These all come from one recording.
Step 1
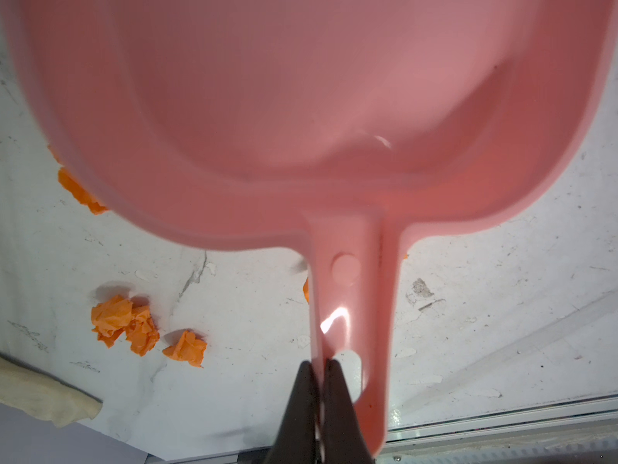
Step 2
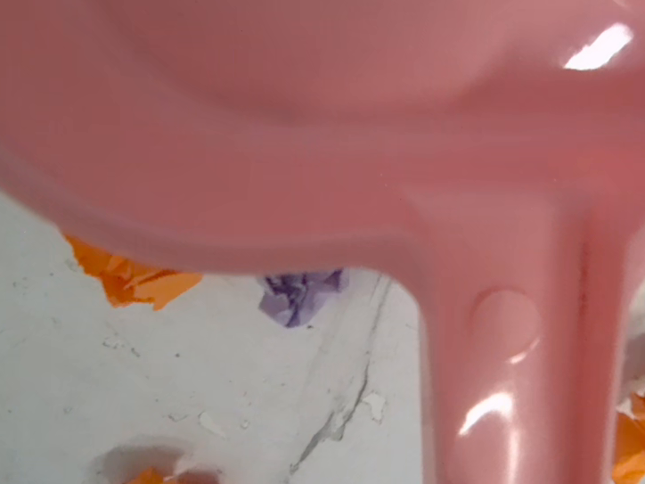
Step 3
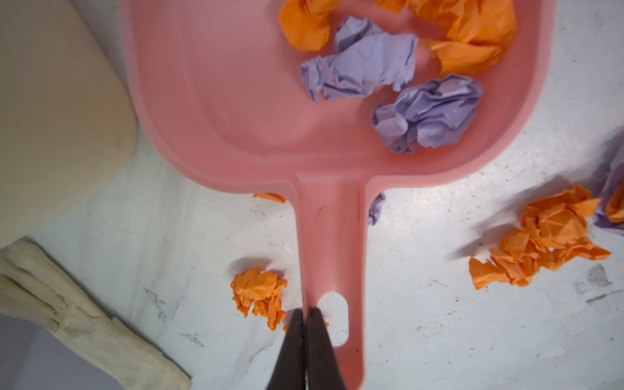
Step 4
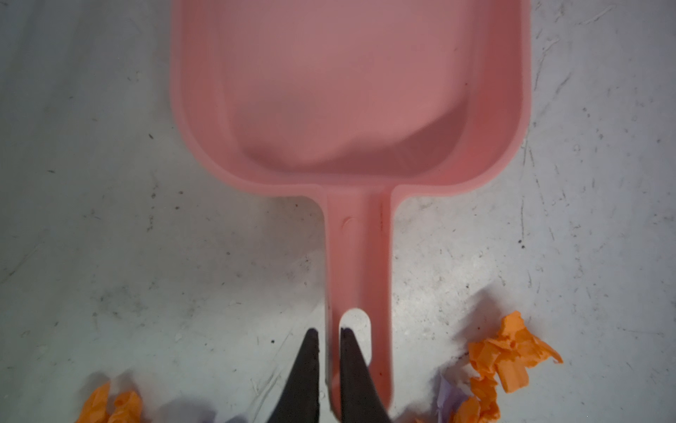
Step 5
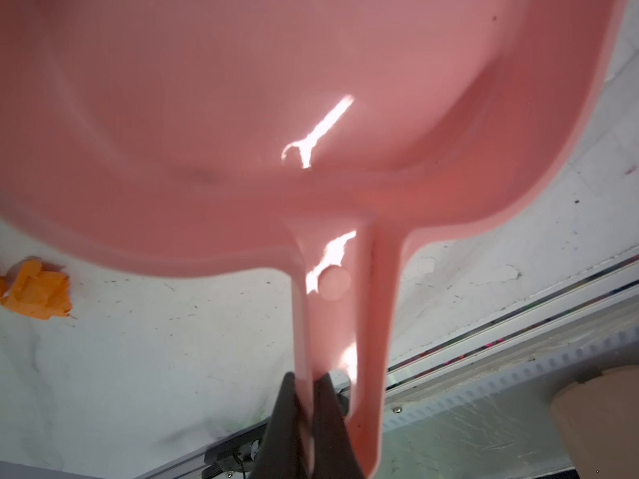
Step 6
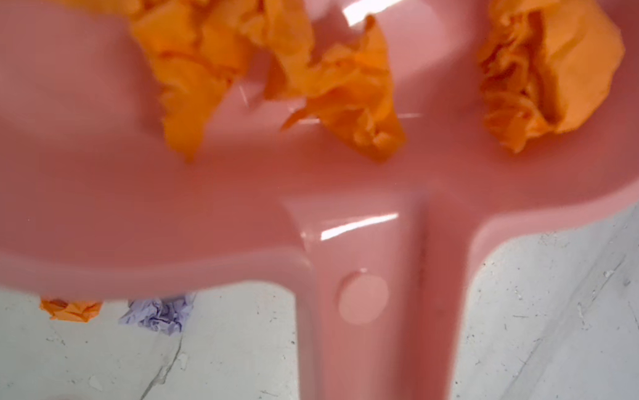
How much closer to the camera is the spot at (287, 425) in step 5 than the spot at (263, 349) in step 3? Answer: 6.5 inches
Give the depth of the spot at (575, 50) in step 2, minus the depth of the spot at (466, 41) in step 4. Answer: -0.9 inches
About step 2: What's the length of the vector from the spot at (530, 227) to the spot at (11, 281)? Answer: 6.4 inches
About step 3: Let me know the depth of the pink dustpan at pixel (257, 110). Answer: 4.8 inches
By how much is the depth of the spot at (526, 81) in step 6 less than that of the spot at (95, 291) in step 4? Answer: 1.6 inches
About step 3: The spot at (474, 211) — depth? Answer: 5.4 inches
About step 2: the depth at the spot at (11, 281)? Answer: 7.6 inches
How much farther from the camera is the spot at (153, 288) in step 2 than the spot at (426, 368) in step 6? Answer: 3.1 inches
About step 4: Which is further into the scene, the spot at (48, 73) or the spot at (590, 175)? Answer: The spot at (590, 175)
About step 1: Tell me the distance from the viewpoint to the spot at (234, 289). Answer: 7.5 inches
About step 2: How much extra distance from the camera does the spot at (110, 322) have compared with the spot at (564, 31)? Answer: 3.7 inches
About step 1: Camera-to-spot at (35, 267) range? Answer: 7.9 inches
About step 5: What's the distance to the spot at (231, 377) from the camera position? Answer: 8.8 inches
